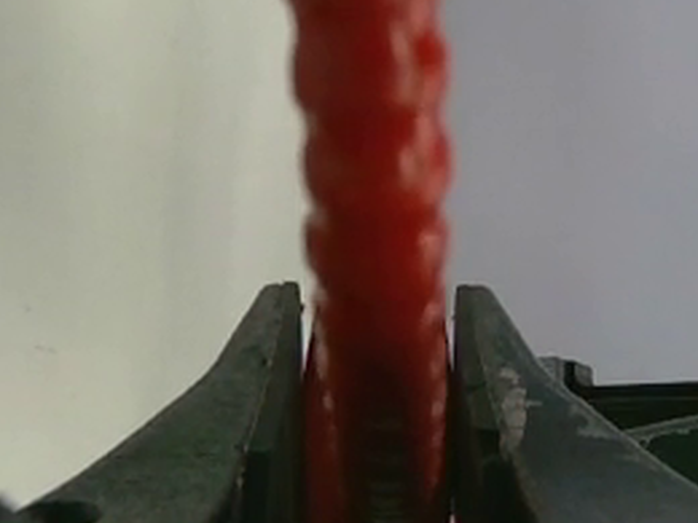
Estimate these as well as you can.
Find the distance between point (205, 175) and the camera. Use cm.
51.8 cm.

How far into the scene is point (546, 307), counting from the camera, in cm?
The camera is 79.2 cm from point (546, 307).

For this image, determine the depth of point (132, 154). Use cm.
About 44.9 cm from the camera.

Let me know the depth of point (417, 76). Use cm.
It's about 9.8 cm away.

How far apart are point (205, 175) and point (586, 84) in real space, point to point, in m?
Somewhere around 0.361 m.

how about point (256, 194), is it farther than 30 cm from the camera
Yes.

